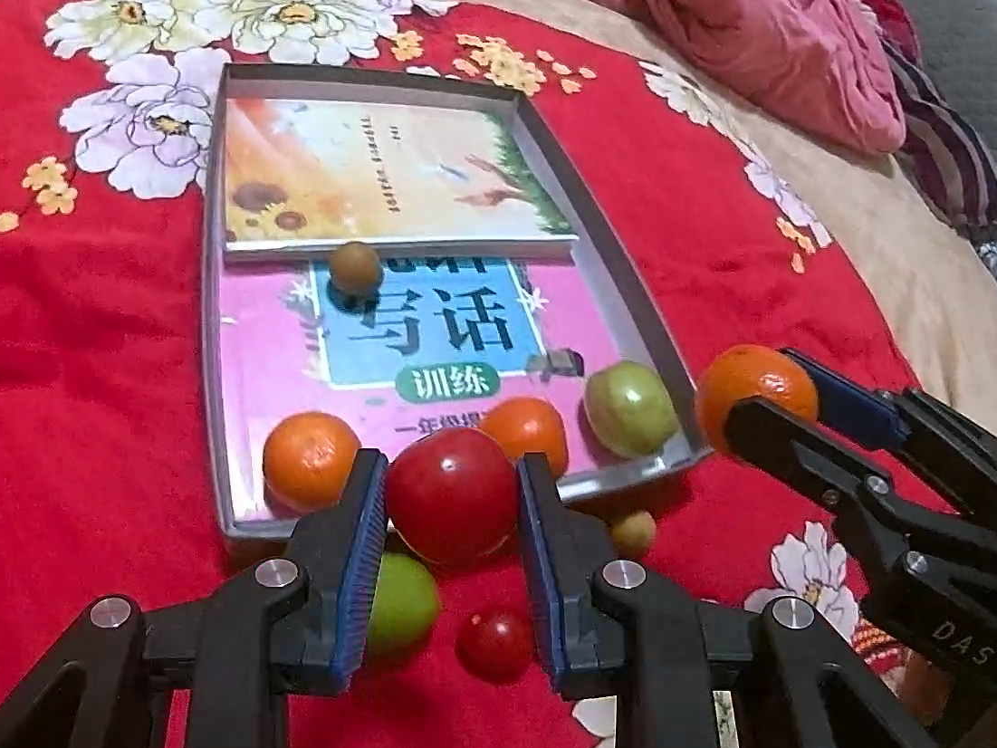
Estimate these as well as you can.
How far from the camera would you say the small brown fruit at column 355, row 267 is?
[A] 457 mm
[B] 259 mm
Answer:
[B]
